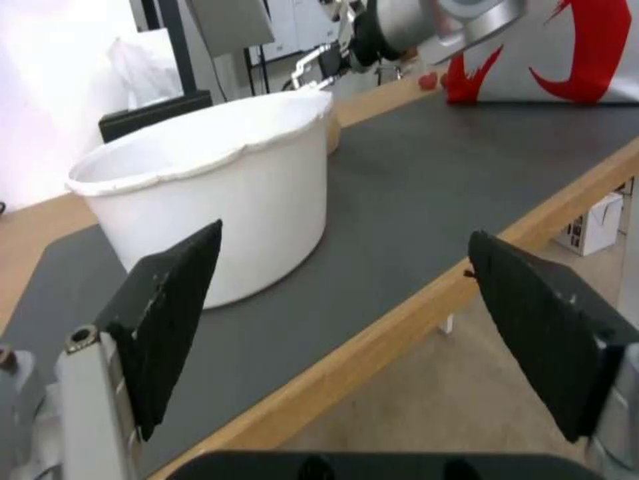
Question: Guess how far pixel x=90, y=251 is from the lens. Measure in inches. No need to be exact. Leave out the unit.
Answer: 15

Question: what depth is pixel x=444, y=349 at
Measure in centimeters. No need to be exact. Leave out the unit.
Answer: 119

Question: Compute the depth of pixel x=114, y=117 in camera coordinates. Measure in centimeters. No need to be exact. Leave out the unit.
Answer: 57

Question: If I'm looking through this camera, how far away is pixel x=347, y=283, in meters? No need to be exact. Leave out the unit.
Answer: 0.25

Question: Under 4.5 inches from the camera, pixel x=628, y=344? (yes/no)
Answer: Yes

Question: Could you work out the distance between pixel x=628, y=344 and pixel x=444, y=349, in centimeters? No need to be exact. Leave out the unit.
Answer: 123

